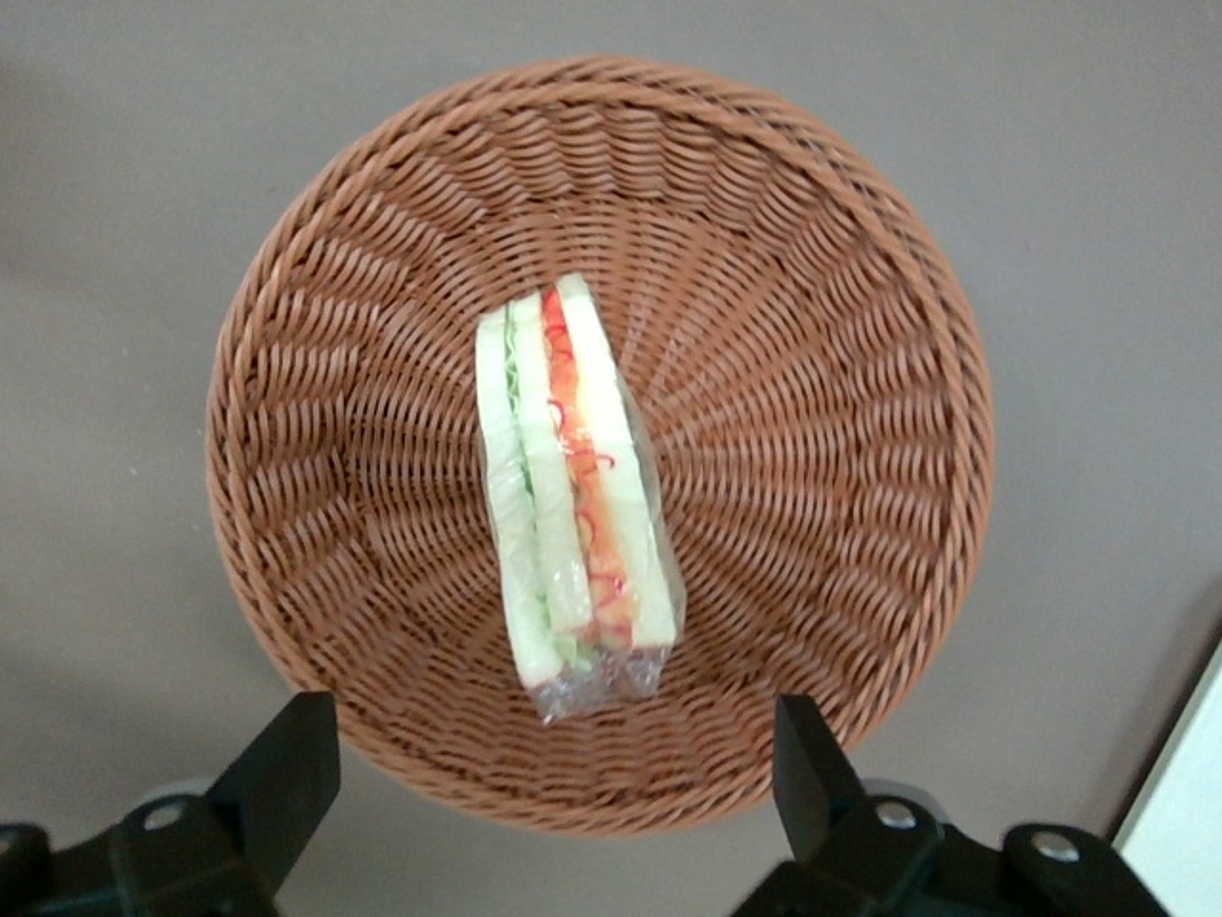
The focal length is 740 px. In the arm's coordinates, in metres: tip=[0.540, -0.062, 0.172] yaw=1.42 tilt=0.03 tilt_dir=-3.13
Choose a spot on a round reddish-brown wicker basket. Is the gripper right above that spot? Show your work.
Round reddish-brown wicker basket: at (787, 316)
Where the gripper would land: (573, 632)
Gap right in the image ≈ 0.084 m
Gap up in the image ≈ 0.095 m
Image right, in the arm's axes = (cos(yaw), sin(yaw)) = (cos(1.42), sin(1.42)) = (0.150, 0.989)
Image up, in the arm's axes = (-sin(yaw), cos(yaw)) = (-0.989, 0.150)
Move = gap right × image right + gap up × image up = 0.084 × (0.150, 0.989) + 0.095 × (-0.989, 0.150) = (-0.081, 0.097) m
Target = tip + move = (0.540, -0.062) + (-0.081, 0.097) = (0.459, 0.035) m
Distance to move = √((-0.081)² + 0.097²) = 0.126 m
Lined up (within 0.02 m)? 0.126 ≥ 0.02, so no
